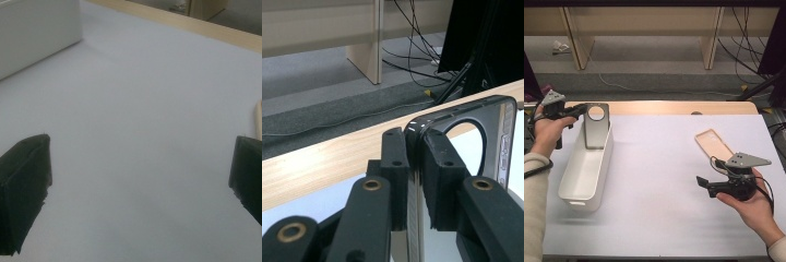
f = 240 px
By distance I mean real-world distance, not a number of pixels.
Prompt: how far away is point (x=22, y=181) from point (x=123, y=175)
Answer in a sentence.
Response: The Euclidean distance from point (x=123, y=175) to point (x=22, y=181) measures 15.6 centimeters.

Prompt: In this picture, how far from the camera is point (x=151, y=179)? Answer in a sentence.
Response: The camera is separated from point (x=151, y=179) by 21.7 centimeters.

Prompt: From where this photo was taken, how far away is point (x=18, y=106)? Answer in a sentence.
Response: Point (x=18, y=106) is at a depth of 29.2 centimeters.

